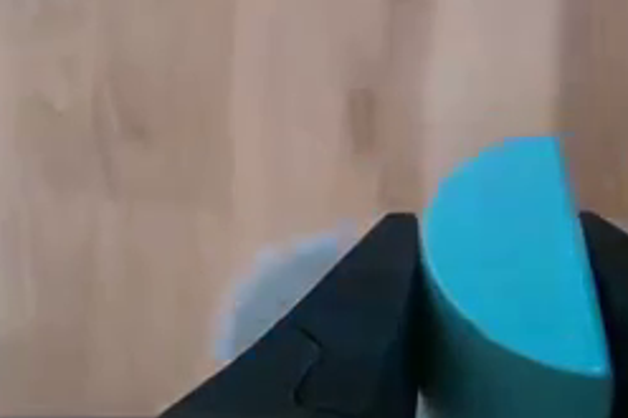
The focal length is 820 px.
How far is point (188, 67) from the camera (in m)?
0.246
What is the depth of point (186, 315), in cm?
24.9
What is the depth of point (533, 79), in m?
0.219
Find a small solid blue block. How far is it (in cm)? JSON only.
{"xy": [517, 373], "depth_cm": 7.8}
